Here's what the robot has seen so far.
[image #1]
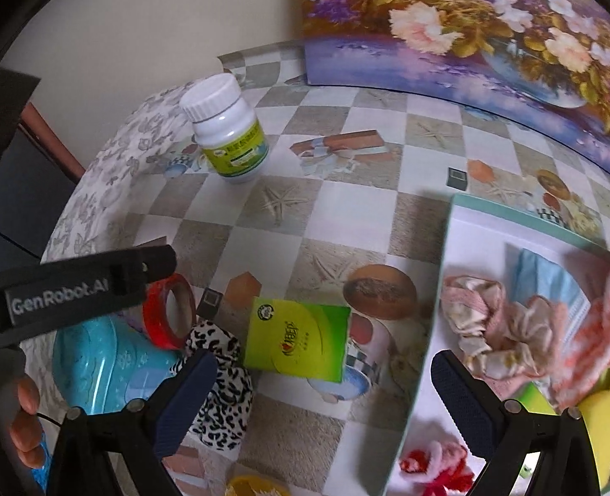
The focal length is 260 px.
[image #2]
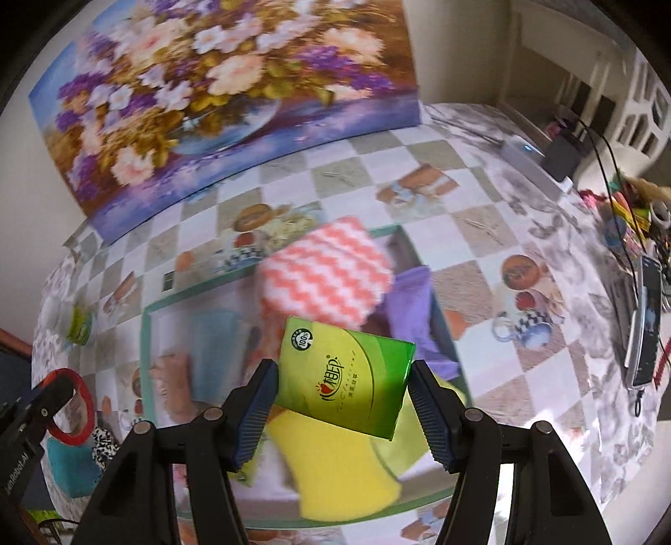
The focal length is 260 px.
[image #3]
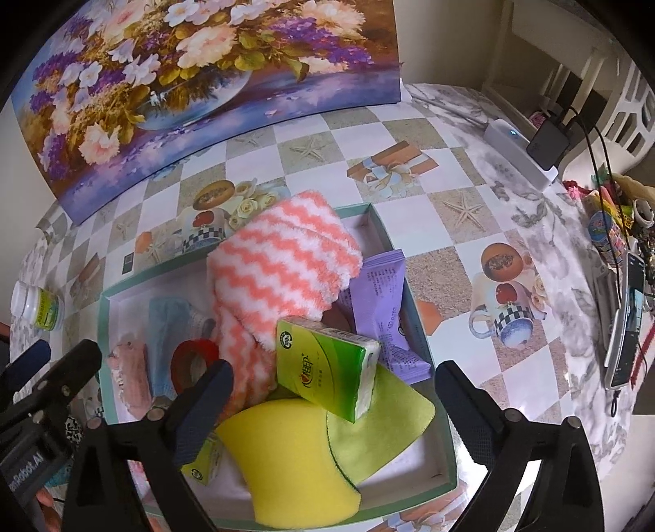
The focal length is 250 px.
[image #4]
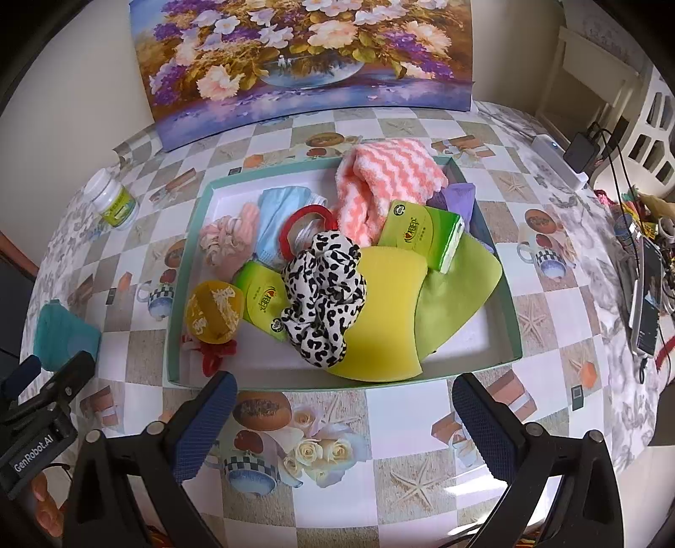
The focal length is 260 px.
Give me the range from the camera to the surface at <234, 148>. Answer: 0.335 metres
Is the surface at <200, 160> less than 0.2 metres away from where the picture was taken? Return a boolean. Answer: false
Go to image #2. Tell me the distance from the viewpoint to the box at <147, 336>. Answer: 0.226 metres
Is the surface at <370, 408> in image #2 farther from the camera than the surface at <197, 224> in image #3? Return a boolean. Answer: false
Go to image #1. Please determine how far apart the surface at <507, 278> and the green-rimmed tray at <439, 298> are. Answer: 0.080 metres
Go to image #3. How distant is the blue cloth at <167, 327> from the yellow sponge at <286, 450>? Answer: 0.136 metres
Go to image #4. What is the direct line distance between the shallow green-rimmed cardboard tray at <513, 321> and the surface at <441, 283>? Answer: 0.071 metres
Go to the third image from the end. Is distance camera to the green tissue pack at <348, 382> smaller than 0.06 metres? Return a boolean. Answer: false
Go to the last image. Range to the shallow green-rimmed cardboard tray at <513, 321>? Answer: 0.179 metres
